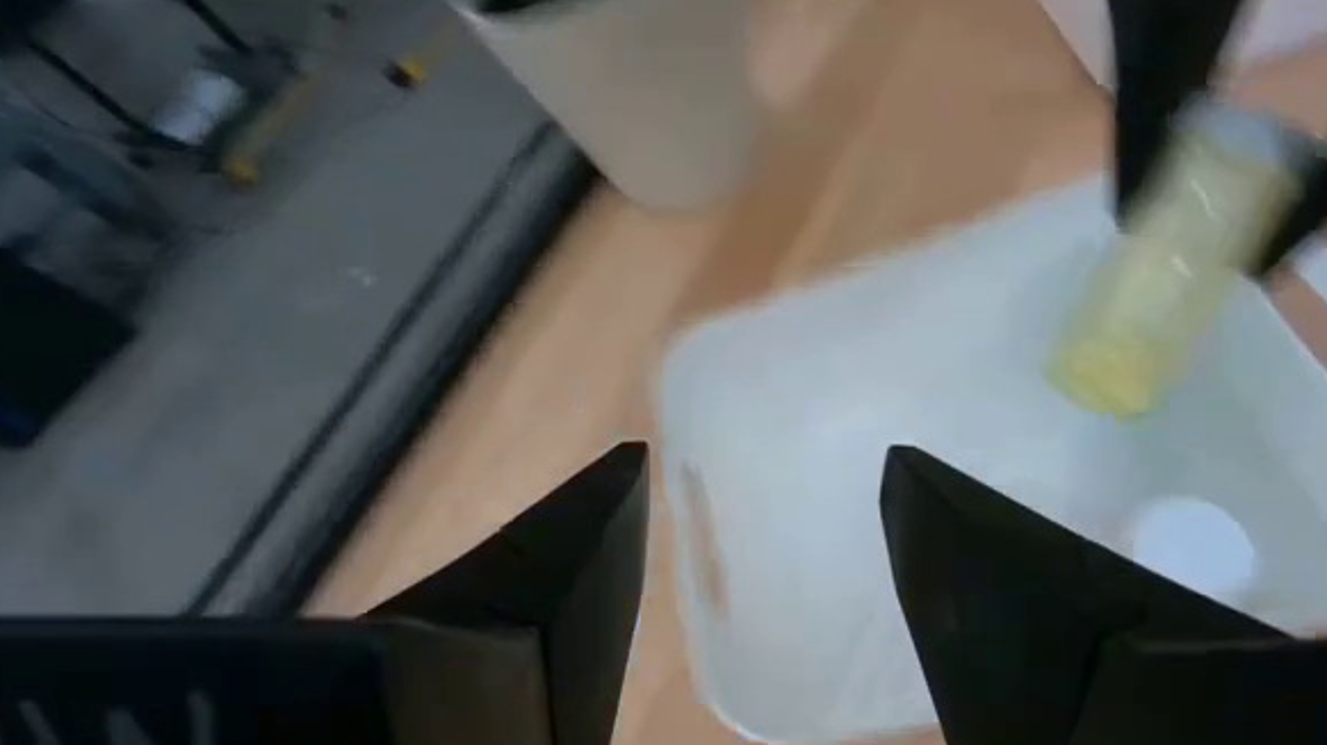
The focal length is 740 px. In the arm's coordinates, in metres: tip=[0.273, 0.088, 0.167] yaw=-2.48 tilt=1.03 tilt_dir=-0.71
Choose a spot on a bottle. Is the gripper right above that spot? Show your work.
Bottle: at (1225, 185)
Spot straight below the gripper: (906, 717)
Offset right in the image ~ 0.087 m
Offset up in the image ~ 0.060 m
Image right, in the arm's axes = (cos(yaw), sin(yaw)) = (cos(-2.48), sin(-2.48)) = (-0.789, -0.614)
Image up, in the arm's axes = (-sin(yaw), cos(yaw)) = (0.614, -0.789)
Move = offset right * image right + offset up * image up = 0.087 * (-0.789, -0.614) + 0.060 * (0.614, -0.789) = (-0.032, -0.101) m
Goal = tip + move = (0.273, 0.088) + (-0.032, -0.101) = (0.241, -0.013) m
Distance to move = sqrt((-0.032)**2 + (-0.101)**2) = 0.106 m
Lined up (within 0.02 m)? 0.106 >= 0.02, so no
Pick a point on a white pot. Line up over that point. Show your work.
White pot: at (628, 51)
Spot straight below the gripper: (906, 717)
Offset right in the image ~ -0.066 m
Offset up in the image ~ 0.252 m
Image right, in the arm's axes = (cos(yaw), sin(yaw)) = (cos(-2.48), sin(-2.48)) = (-0.789, -0.614)
Image up, in the arm's axes = (-sin(yaw), cos(yaw)) = (0.614, -0.789)
Move = offset right * image right + offset up * image up = -0.066 * (-0.789, -0.614) + 0.252 * (0.614, -0.789) = (0.207, -0.158) m
Goal = tip + move = (0.273, 0.088) + (0.207, -0.158) = (0.480, -0.070) m
Distance to move = sqrt(0.207**2 + (-0.158)**2) = 0.260 m
Lined up already (within 0.02 m)? 0.260 >= 0.02, so no
